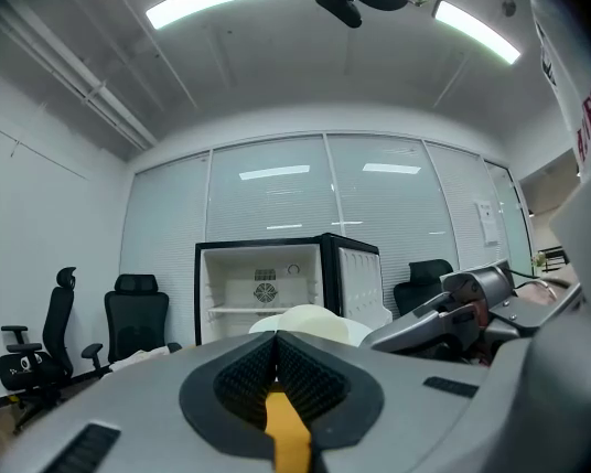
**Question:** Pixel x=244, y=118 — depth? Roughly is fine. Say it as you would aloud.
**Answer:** one hundred forty-nine centimetres

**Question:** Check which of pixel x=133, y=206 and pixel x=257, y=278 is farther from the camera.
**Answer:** pixel x=133, y=206

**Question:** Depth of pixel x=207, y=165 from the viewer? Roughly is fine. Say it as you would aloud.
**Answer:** one hundred thirty-six centimetres

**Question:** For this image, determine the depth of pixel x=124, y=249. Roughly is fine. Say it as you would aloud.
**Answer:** one hundred fifteen centimetres

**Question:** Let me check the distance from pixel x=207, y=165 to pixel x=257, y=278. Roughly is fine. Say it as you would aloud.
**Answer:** one hundred twenty-eight centimetres

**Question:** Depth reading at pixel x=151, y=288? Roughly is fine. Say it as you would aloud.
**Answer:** ninety-three centimetres

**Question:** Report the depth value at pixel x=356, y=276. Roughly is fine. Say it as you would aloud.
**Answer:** fifty-two centimetres

